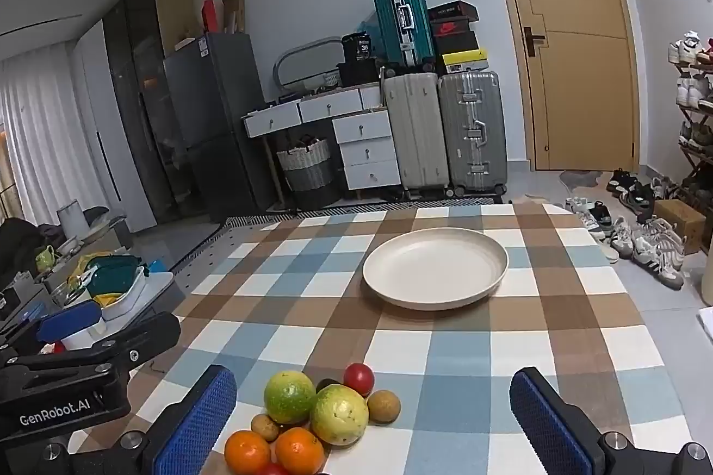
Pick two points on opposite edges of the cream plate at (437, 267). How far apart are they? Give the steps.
Actual size ≈ 19.3 cm
Edge pixels: (363, 269), (506, 269)
Size in the image = 506 - 363 = 143 px
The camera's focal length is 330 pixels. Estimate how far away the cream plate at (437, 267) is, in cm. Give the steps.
Depth = focal length · actual size / size in the image = 330 · 19.3 / 143 = 44.5 cm
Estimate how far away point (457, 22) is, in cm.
146.2
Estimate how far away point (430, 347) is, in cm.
34.0
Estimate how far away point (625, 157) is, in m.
1.851
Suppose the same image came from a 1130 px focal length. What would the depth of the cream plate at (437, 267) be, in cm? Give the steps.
Depth = focal length · actual size / size in the image = 1130 · 19.3 / 143 = 152.5 cm
